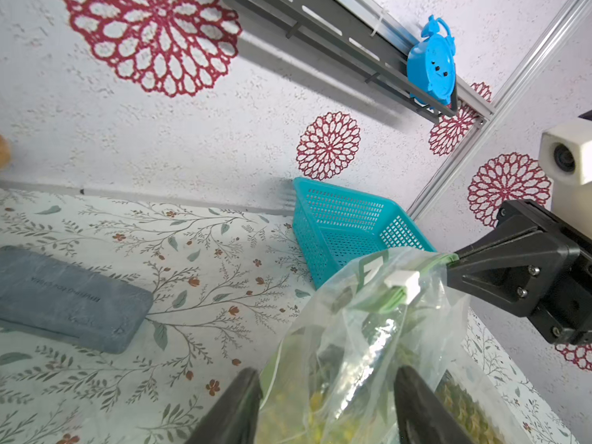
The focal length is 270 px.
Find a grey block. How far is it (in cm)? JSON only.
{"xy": [54, 295], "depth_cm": 28.2}
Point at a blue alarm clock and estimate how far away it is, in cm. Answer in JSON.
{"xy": [430, 72], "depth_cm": 46.9}
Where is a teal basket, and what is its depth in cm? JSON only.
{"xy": [341, 225], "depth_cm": 70.2}
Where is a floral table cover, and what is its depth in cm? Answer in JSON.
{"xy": [96, 385], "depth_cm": 27.4}
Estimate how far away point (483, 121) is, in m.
0.77
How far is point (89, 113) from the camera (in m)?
0.39
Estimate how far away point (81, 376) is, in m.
0.27
